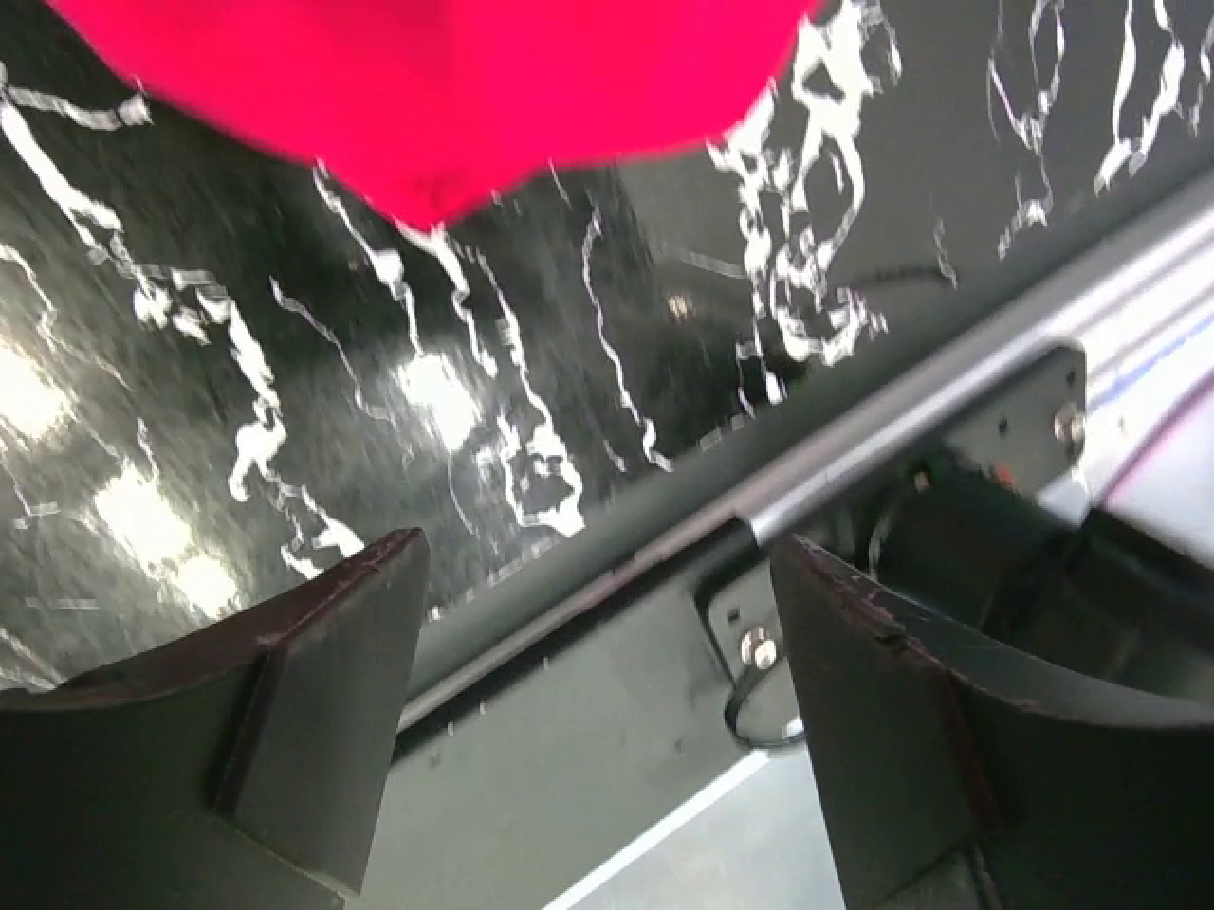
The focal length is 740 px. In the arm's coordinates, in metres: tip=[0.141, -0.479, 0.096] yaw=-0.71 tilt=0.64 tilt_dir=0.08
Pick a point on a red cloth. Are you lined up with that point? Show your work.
Red cloth: at (431, 103)
Going straight down, the gripper lands at: (476, 425)
Gap right in the image ~ -0.008 m
Gap up in the image ~ 0.084 m
Image right, in the arm's axes = (cos(yaw), sin(yaw)) = (cos(-0.71), sin(-0.71)) = (0.758, -0.652)
Image up, in the arm's axes = (-sin(yaw), cos(yaw)) = (0.652, 0.758)
Move = gap right * image right + gap up * image up = -0.008 * (0.758, -0.652) + 0.084 * (0.652, 0.758) = (0.049, 0.069) m
New position = tip + move = (0.141, -0.479) + (0.049, 0.069) = (0.190, -0.410) m
Distance to move = sqrt(0.049**2 + 0.069**2) = 0.085 m
Lined up (within 0.02 m)? 0.085 >= 0.02, so no
